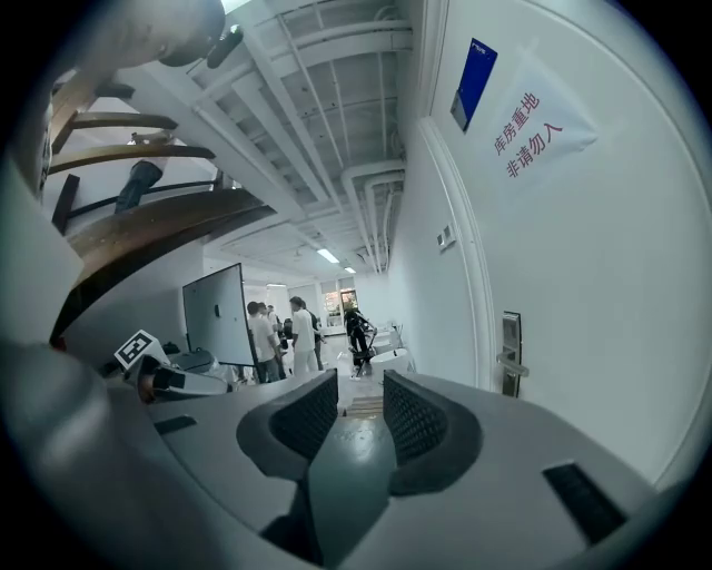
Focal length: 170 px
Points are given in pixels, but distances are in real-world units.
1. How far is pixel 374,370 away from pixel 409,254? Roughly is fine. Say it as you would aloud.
one hundred ninety-seven centimetres
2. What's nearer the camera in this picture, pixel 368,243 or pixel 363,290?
pixel 368,243
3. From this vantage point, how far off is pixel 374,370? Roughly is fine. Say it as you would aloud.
two hundred sixty-four centimetres
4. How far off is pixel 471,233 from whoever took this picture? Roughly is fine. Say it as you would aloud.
fifty-two centimetres
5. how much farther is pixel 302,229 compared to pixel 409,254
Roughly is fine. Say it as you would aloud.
sixty-eight centimetres
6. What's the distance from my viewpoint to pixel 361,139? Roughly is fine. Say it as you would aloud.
one hundred eighteen centimetres
